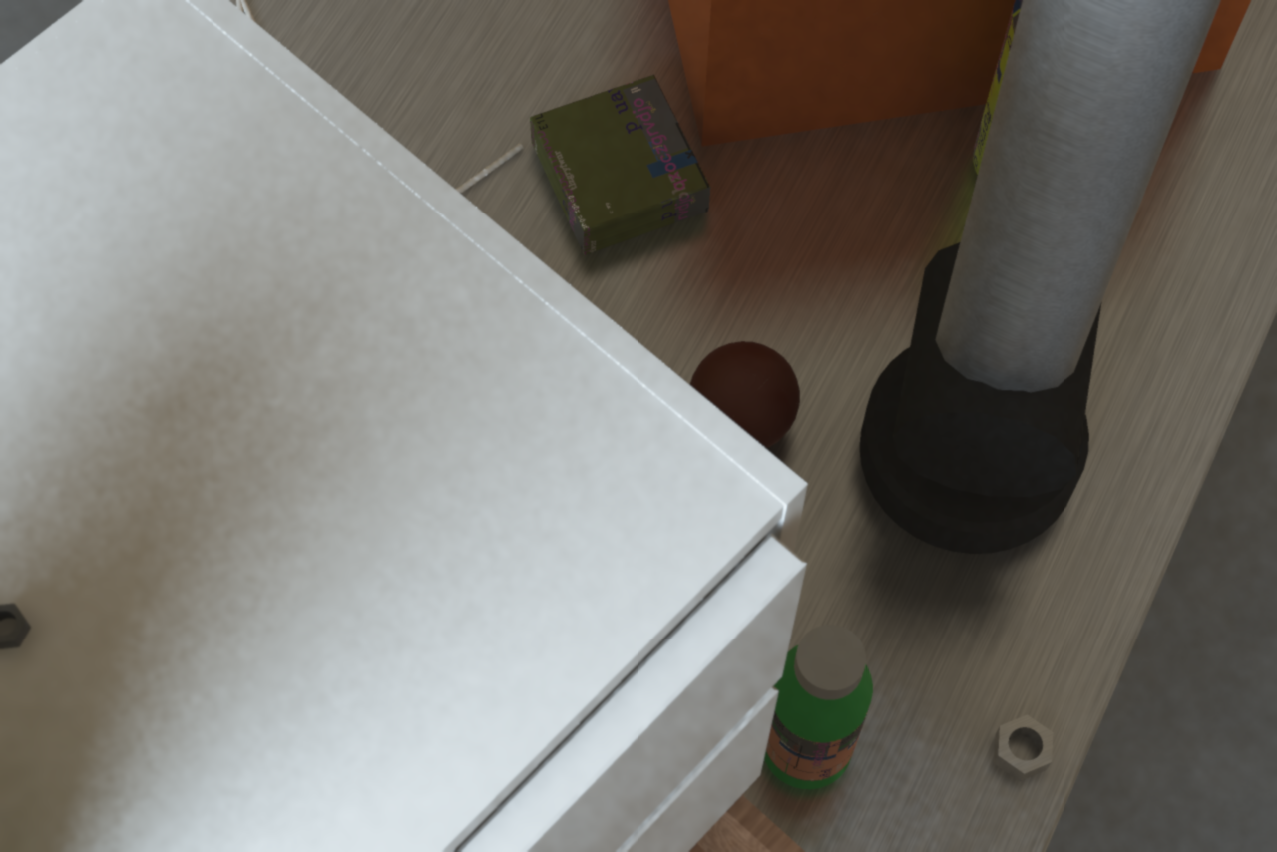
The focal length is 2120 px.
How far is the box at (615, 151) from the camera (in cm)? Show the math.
Actual span ~ 8.3 cm
Edge pixels: (595, 94), (645, 233)
Apparent span = sqrt((645 - 595)**2 + (233 - 94)**2) = 148 px
Depth = focal length * actual span / apparent span = 2120 * 8.3 / 148 = 118.9 cm
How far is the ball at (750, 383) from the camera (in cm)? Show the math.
Actual span ~ 5.4 cm
Edge pixels: (712, 351), (794, 419)
Apparent span = sqrt((794 - 712)**2 + (419 - 351)**2) = 107 px
Depth = focal length * actual span / apparent span = 2120 * 5.4 / 107 = 107.0 cm
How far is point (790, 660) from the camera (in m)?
0.938
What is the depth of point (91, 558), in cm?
51.6
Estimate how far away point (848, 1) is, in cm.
107.7
